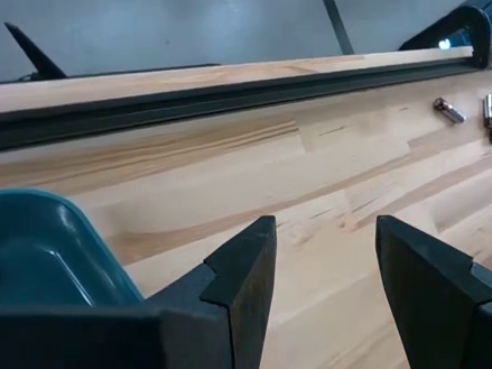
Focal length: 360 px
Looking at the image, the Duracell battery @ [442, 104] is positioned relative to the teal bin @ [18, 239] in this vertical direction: up.
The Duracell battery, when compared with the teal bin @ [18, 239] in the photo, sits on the right.
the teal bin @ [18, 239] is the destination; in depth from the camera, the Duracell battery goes closer
